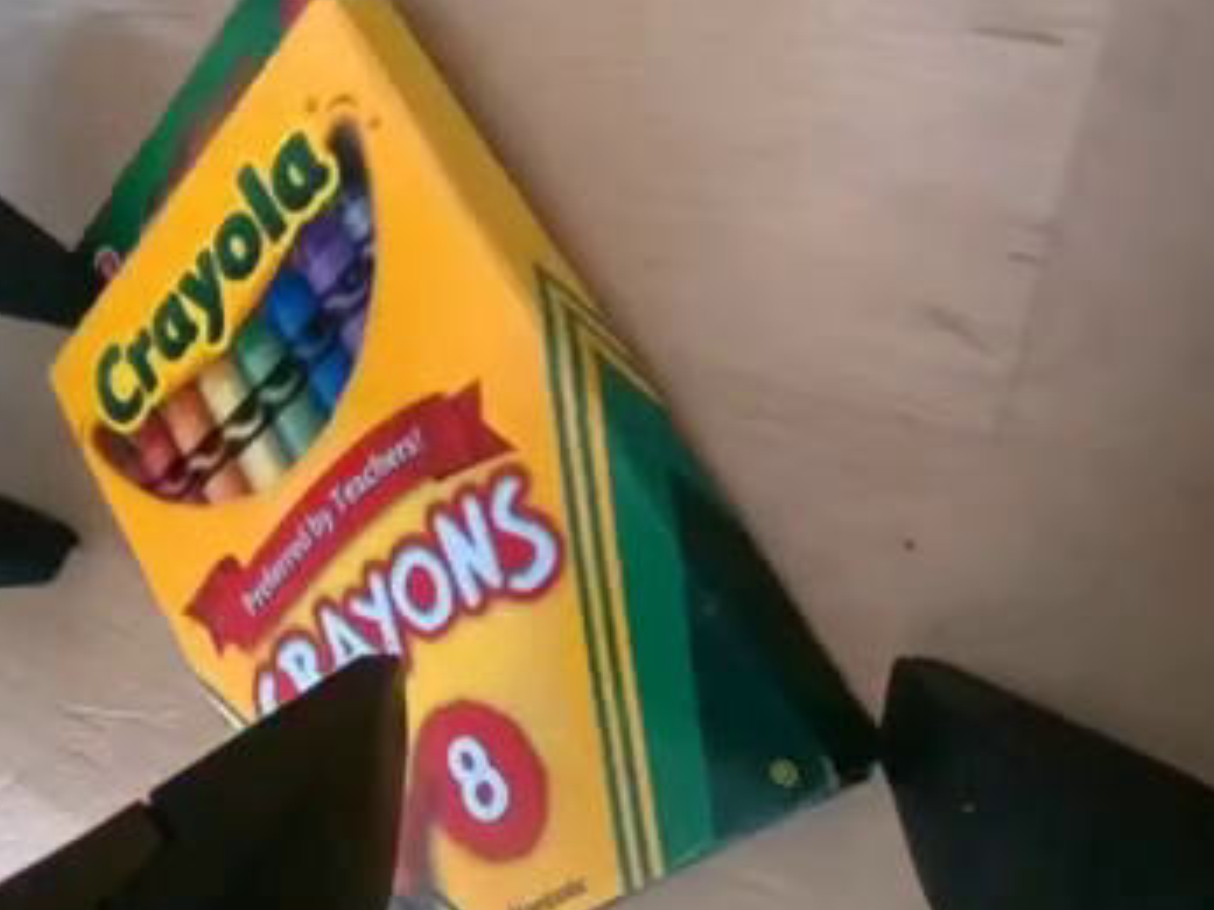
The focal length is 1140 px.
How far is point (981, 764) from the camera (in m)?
0.09
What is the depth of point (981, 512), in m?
0.10
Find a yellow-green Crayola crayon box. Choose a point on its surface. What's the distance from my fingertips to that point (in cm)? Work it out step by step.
Where the fingertips would meet: at (665, 706), depth ~ 10.9 cm
Yellow-green Crayola crayon box: at (393, 463), depth ~ 12.3 cm
Forward = object depth - fingertip depth = 12.3 - 10.9 = 1.4 cm
Right of the fingertips ~ -2.8 cm
Down from the fingertips ~ -2.4 cm
Straight-line distance = sqrt(forward**2 + right**2 + down**2) = sqrt(1.4**2 + (-2.8)**2 + (-2.4)**2) = 3.9 cm
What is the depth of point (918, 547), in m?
0.10
